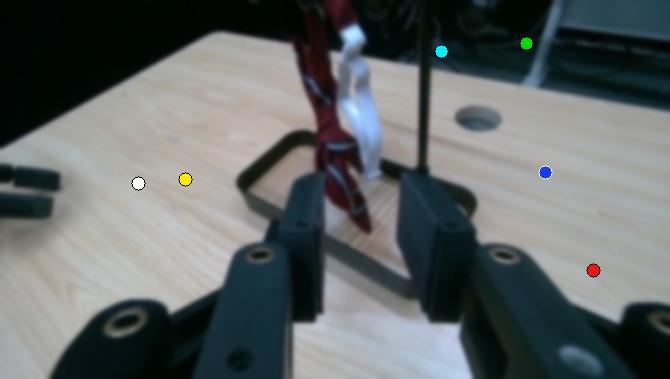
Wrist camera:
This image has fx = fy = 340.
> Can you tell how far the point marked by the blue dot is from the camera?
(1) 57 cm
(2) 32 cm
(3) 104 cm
(2) 32 cm
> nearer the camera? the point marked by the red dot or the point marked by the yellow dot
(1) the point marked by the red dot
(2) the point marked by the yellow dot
(1) the point marked by the red dot
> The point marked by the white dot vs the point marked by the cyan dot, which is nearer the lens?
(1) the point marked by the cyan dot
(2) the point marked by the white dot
(2) the point marked by the white dot
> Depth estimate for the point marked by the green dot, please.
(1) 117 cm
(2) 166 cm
(2) 166 cm
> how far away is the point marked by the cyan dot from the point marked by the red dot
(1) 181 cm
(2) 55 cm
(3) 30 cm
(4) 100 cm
(1) 181 cm
